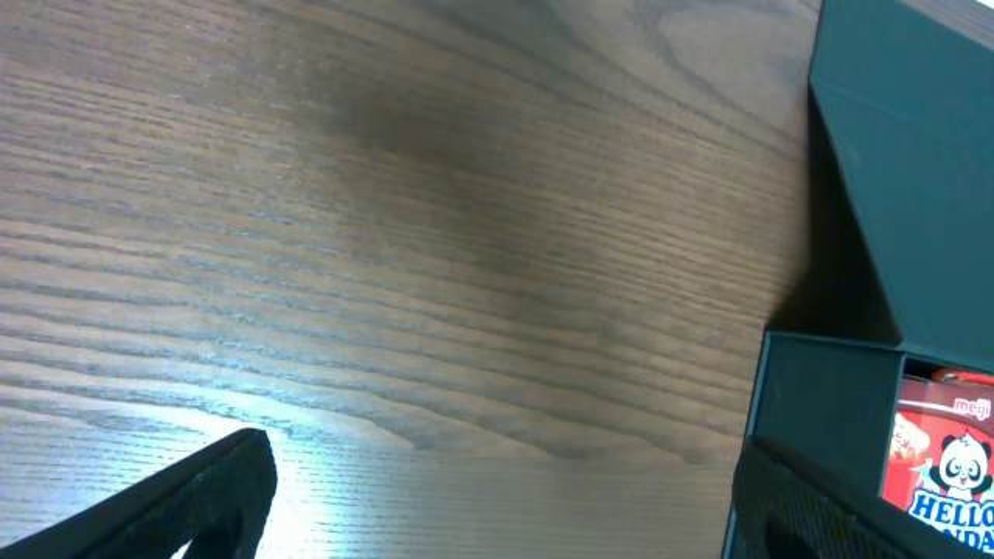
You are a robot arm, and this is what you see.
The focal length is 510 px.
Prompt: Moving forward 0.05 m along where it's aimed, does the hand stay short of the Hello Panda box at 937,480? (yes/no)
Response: Yes

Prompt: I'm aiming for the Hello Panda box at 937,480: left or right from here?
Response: Right

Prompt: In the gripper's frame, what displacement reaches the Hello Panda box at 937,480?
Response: 0.209 m right, 0.120 m down, 0.102 m forward

